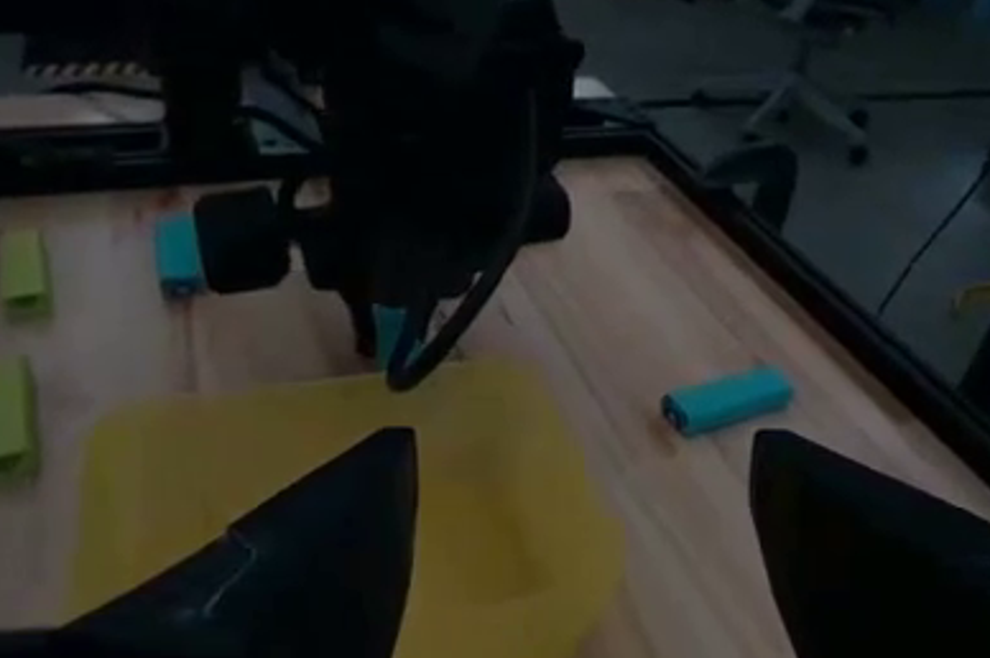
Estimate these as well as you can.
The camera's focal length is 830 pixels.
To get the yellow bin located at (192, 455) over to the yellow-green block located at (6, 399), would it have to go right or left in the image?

left

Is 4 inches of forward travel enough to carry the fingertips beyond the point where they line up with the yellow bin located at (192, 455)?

no

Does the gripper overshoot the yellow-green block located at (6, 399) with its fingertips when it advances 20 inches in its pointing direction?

yes

